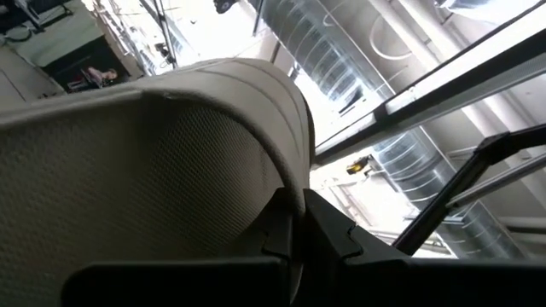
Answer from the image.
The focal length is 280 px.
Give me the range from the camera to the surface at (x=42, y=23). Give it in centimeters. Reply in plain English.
From the viewpoint of this photo, the surface at (x=42, y=23) is 376 cm away.
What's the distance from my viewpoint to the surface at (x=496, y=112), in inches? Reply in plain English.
The camera is separated from the surface at (x=496, y=112) by 71 in.
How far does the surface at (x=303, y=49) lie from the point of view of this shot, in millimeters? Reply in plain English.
The surface at (x=303, y=49) is at a depth of 2471 mm.
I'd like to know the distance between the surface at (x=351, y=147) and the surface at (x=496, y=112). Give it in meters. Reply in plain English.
The 3D distance between the surface at (x=351, y=147) and the surface at (x=496, y=112) comes to 0.95 m.
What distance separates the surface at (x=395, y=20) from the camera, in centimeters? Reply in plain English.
The camera sees the surface at (x=395, y=20) at a depth of 192 cm.
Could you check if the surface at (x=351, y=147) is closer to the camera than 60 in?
no
